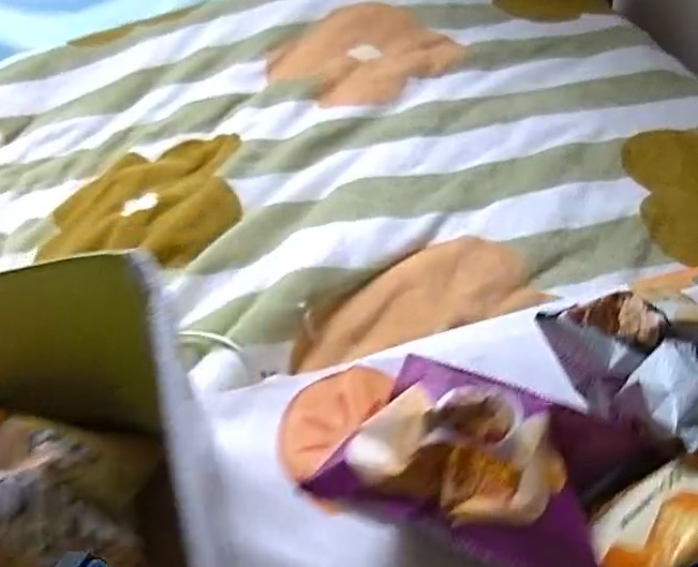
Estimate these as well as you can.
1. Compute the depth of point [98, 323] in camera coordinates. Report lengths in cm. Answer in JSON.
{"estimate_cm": 27.9}
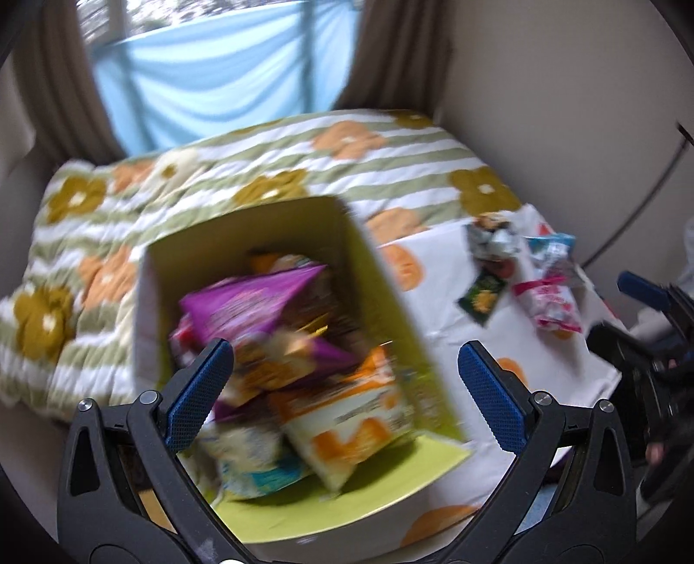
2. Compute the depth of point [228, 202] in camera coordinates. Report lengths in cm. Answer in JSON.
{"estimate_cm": 73.7}
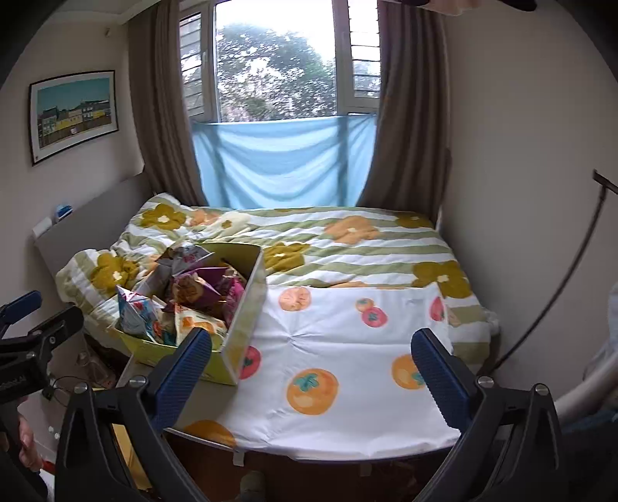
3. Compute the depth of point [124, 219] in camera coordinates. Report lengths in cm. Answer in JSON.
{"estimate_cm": 108.0}
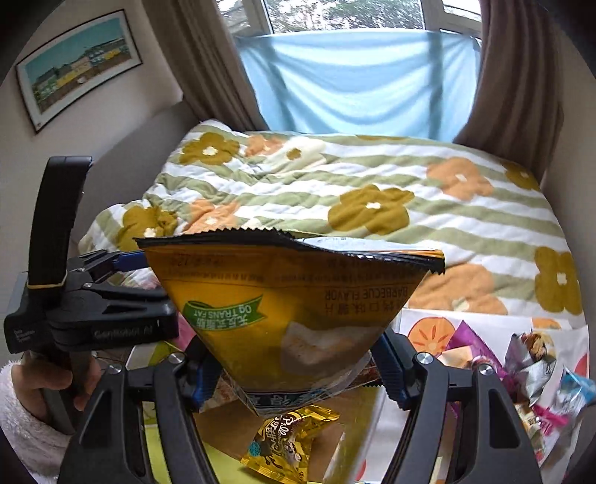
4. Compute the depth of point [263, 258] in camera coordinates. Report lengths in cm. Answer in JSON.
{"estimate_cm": 6.6}
